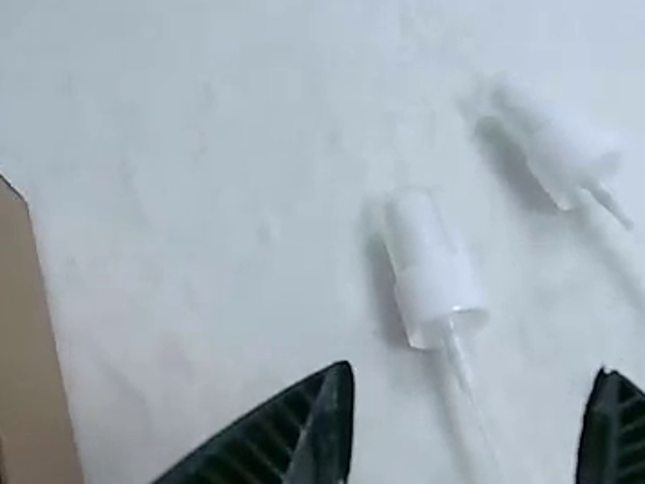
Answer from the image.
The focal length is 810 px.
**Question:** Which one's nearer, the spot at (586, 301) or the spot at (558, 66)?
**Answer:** spot at (586, 301)

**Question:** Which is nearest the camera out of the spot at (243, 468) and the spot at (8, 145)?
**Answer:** spot at (243, 468)

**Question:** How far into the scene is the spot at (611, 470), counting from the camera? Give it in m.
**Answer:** 0.106

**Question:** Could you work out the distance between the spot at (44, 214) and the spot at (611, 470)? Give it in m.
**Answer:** 0.200

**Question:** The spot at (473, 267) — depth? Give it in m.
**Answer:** 0.229

